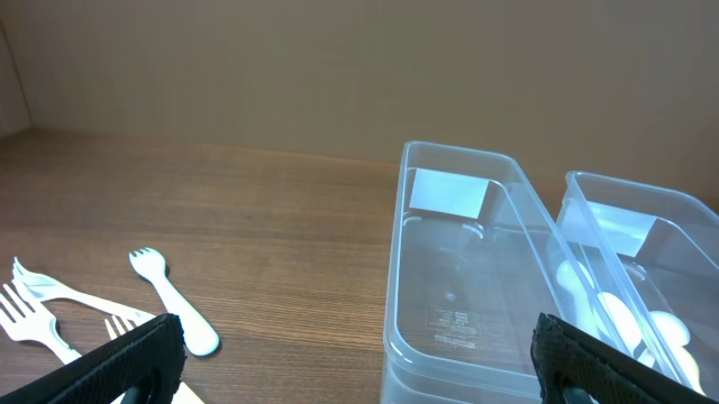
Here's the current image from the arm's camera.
To set a sponge in the same half of the image as the white handle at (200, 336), should the robot put it in the right or left half?
left
Were the white handle exchanged with an item placed at the very middle of the picture, in which direction, right or left, would the white handle be carried?
right
